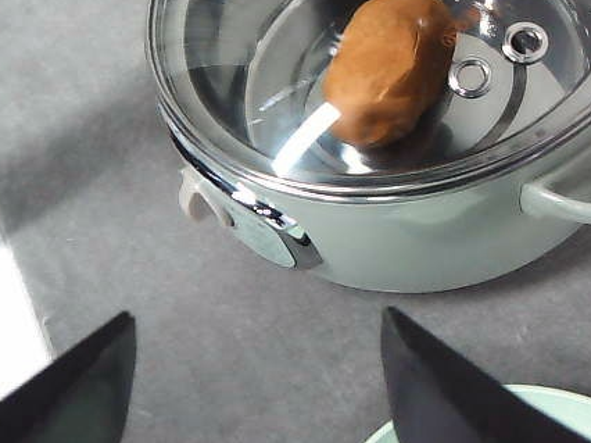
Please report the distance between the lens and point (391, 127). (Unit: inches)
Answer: roughly 12.7 in
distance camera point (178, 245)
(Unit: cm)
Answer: roughly 41.6 cm
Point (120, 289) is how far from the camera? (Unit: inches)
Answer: roughly 16.3 in
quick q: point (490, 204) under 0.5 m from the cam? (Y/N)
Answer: Y
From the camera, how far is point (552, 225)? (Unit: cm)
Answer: roughly 28.8 cm
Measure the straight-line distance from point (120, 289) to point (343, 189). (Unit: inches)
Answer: roughly 8.7 in
